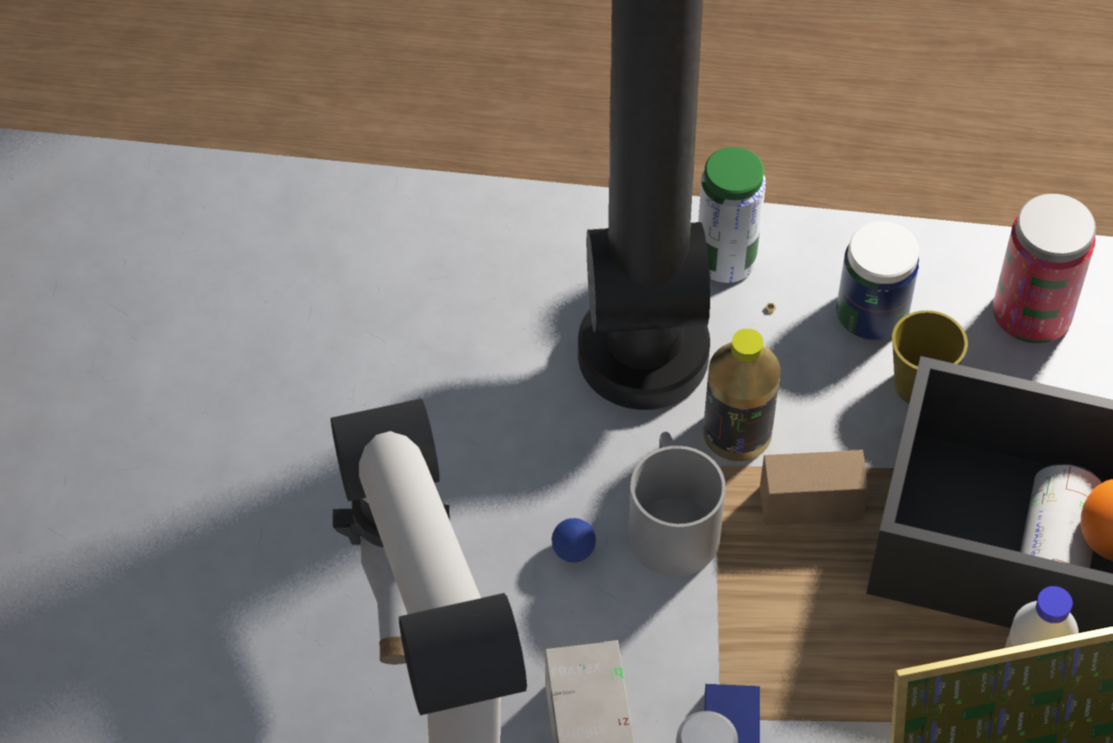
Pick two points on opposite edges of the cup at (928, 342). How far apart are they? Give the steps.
Actual size ≈ 8.2 cm
Opposite edges: (894, 369), (956, 321)
Apparent size = √((956 - 894)² + (369 - 321)²) = 78 px
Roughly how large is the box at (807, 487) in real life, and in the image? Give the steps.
Actual size ≈ 10.2 cm
Opposite edges: (760, 490), (867, 484)
Apparent size = √((867 - 760)² + (490 - 484)²) = 107 px
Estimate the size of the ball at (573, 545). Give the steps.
Actual size ≈ 4.2 cm
Opposite edges: (573, 518), (573, 562)
Apparent size = 562 - 518 = 44 px
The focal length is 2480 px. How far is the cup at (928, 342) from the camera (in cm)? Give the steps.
Depth = focal length · actual size / apparent size = 2480 · 8.2 / 78 = 260.7 cm
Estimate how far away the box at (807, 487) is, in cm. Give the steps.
Depth = focal length · actual size / apparent size = 2480 · 10.2 / 107 = 236.4 cm
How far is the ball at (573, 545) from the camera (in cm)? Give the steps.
Depth = focal length · actual size / apparent size = 2480 · 4.2 / 44 = 236.7 cm
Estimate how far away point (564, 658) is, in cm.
225.0
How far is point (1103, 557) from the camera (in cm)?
231.9
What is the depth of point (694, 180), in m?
3.64
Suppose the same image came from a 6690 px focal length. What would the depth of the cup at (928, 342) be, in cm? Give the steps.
Depth = focal length · actual size / apparent size = 6690 · 8.2 / 78 = 703.3 cm
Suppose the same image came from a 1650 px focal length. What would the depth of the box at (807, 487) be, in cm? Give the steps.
Depth = focal length · actual size / apparent size = 1650 · 10.2 / 107 = 157.3 cm
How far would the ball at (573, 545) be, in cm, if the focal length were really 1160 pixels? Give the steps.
Depth = focal length · actual size / apparent size = 1160 · 4.2 / 44 = 110.7 cm
